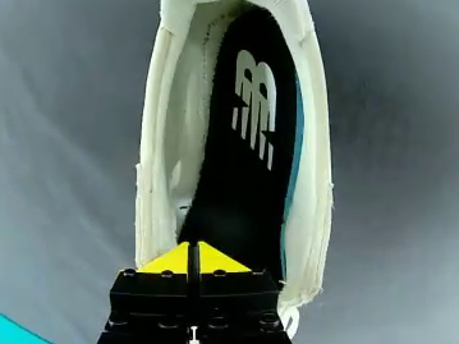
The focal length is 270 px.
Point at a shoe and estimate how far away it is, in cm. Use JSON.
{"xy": [235, 137], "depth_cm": 13.9}
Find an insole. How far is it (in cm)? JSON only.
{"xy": [238, 214], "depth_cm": 13.5}
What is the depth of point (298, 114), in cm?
10.8
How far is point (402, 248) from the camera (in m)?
0.17
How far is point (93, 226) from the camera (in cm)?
22.2
